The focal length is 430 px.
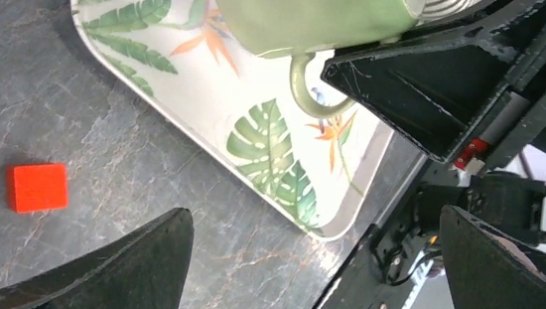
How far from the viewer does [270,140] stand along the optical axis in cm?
37.5

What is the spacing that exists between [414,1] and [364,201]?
0.300 m

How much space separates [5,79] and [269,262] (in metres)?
0.235

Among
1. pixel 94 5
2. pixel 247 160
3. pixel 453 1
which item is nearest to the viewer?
pixel 94 5

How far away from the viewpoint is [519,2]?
0.173m

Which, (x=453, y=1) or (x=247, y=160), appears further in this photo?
(x=453, y=1)

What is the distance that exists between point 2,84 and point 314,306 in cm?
31.2

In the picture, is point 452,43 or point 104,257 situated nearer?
point 104,257

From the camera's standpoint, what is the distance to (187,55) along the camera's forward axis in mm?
327

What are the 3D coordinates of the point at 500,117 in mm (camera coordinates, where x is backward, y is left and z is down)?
(-189, -106, -17)

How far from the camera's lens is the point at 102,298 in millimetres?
91

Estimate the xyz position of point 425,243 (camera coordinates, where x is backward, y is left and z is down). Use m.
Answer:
(-0.521, -0.192, 0.113)

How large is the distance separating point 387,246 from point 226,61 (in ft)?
0.904

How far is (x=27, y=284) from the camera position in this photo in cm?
8.9

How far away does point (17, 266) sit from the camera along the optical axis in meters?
0.263

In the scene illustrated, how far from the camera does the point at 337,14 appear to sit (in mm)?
195

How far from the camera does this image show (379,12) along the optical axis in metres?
0.188

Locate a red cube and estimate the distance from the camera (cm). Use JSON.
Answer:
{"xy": [36, 187], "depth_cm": 24.7}
